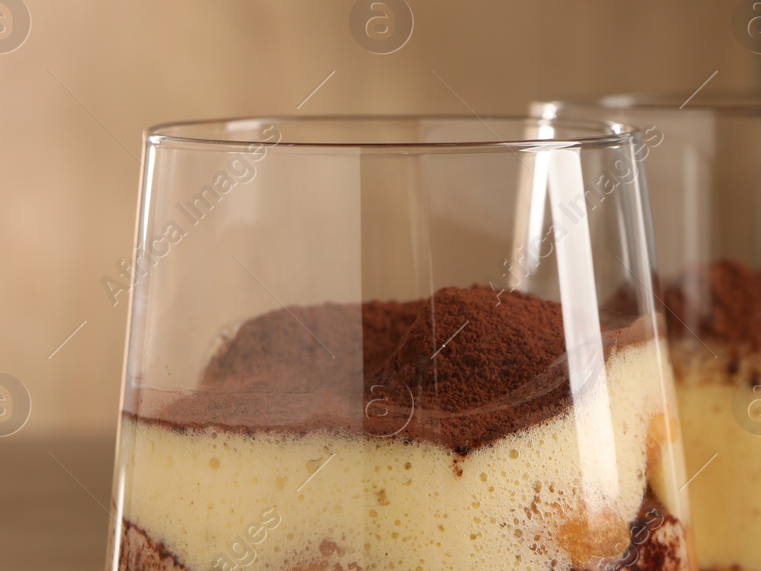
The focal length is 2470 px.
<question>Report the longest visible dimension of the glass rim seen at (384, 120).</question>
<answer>around 69 millimeters</answer>
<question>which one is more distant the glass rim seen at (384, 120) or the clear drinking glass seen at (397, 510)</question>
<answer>the glass rim</answer>
